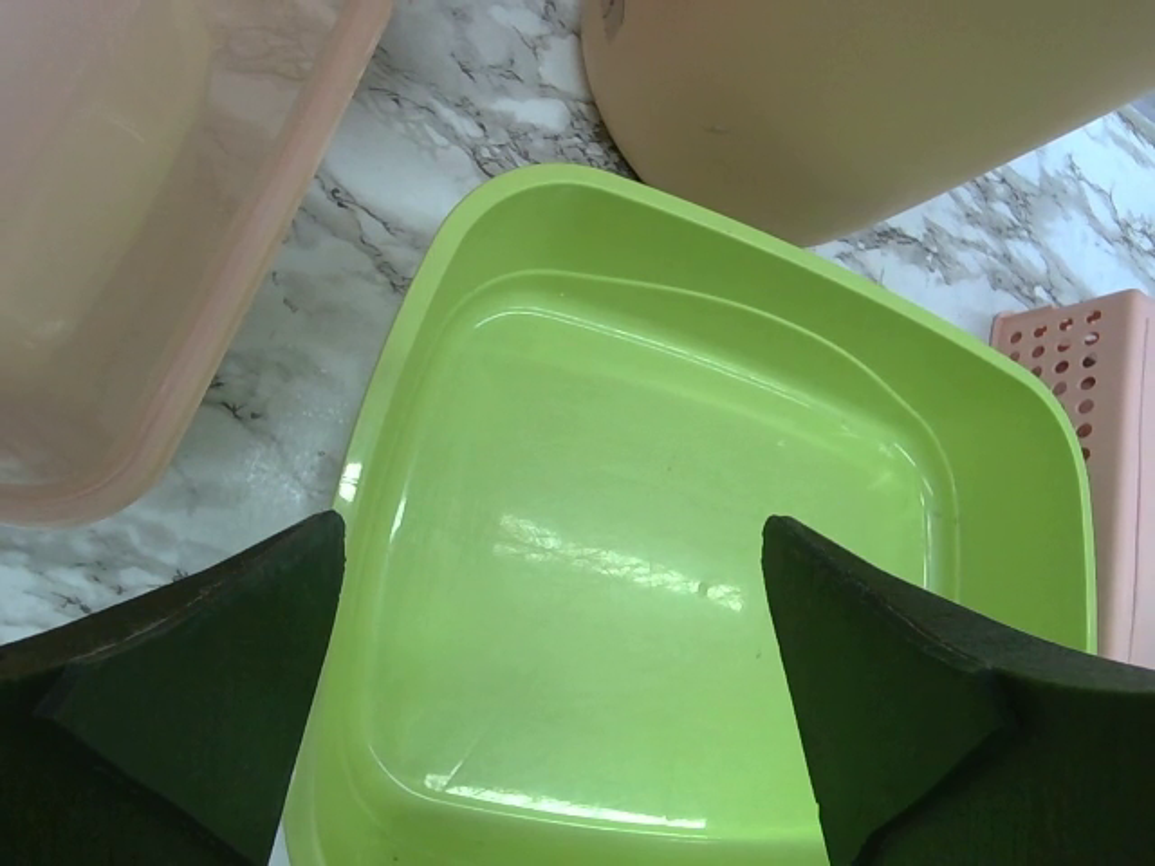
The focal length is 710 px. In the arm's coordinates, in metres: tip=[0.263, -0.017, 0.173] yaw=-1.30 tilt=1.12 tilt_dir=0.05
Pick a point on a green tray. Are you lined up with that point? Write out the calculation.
Green tray: pixel (623, 377)
Spot straight below the gripper: (407, 558)
Gap right in the picture ~ 0.099 m
Gap up in the picture ~ 0.089 m
Picture right, in the arm's axes = (cos(yaw), sin(yaw)) = (cos(-1.30), sin(-1.30)) = (0.267, -0.964)
Picture up, in the arm's axes = (-sin(yaw), cos(yaw)) = (0.964, 0.267)
Move = gap right * picture right + gap up * picture up = 0.099 * (0.267, -0.964) + 0.089 * (0.964, 0.267) = (0.112, -0.072) m
Target = tip + move = (0.263, -0.017) + (0.112, -0.072) = (0.375, -0.089) m
Length of the move = sqrt(0.112**2 + (-0.072)**2) = 0.133 m
Lined up (within 0.02 m)? 0.133 >= 0.02, so no
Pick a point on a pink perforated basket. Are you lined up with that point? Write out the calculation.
Pink perforated basket: pixel (1089, 350)
Spot straight below the gripper: (407, 558)
Gap right in the picture ~ 0.375 m
Gap up in the picture ~ 0.122 m
Picture right, in the arm's axes = (cos(yaw), sin(yaw)) = (cos(-1.30), sin(-1.30)) = (0.267, -0.964)
Picture up, in the arm's axes = (-sin(yaw), cos(yaw)) = (0.964, 0.267)
Move = gap right * picture right + gap up * picture up = 0.375 * (0.267, -0.964) + 0.122 * (0.964, 0.267) = (0.218, -0.329) m
Target = tip + move = (0.263, -0.017) + (0.218, -0.329) = (0.481, -0.346) m
Length of the move = sqrt(0.218**2 + (-0.329)**2) = 0.395 m
Lined up (within 0.02 m)? 0.395 >= 0.02, so no
